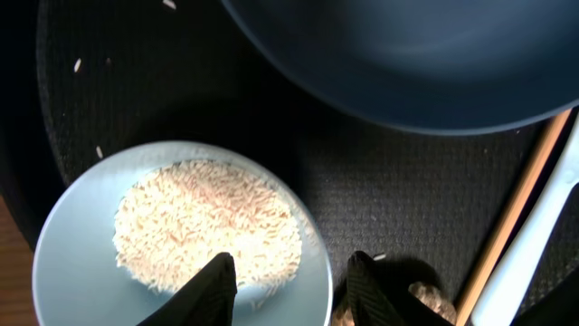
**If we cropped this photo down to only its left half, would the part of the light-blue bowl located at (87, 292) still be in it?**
Yes.

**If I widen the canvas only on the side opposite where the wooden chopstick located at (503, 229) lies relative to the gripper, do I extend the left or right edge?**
Left.

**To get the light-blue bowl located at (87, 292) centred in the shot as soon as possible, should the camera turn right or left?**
Left.

